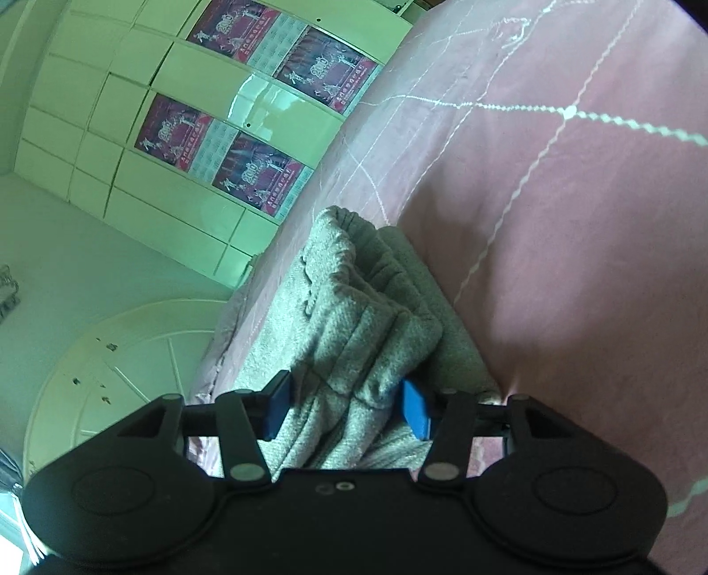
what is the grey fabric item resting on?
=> it's lying on a pink cover with white lines across it.
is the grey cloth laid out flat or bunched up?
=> it's bunched up and wrinkled near the gripper.
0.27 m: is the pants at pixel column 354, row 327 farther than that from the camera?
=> no
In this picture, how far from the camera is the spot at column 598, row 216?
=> roughly 0.10 m
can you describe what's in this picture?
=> a tilted view of a black gripper at a bunched-up grey piece of clothing on a pink bed cover, with a pale tiled wall and patterned pink panels behind.
